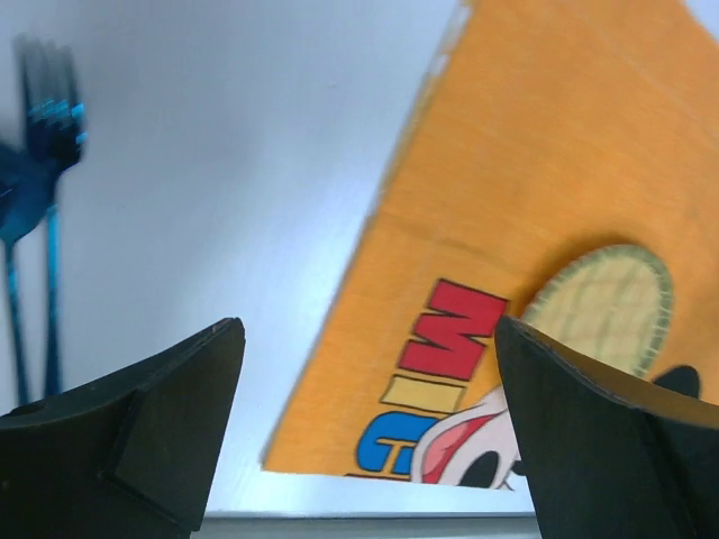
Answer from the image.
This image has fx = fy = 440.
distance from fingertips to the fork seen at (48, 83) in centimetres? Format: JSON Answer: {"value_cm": 18.3}
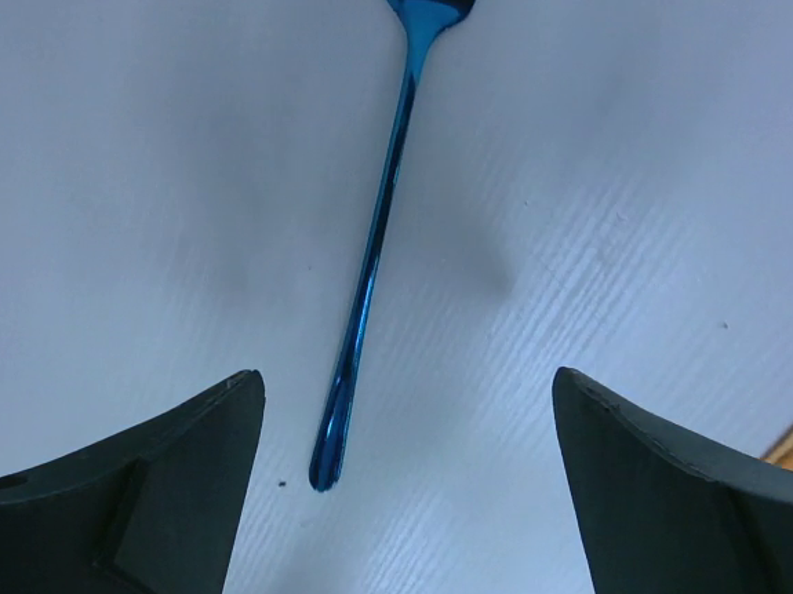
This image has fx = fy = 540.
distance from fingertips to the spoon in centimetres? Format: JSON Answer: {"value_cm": 9.9}
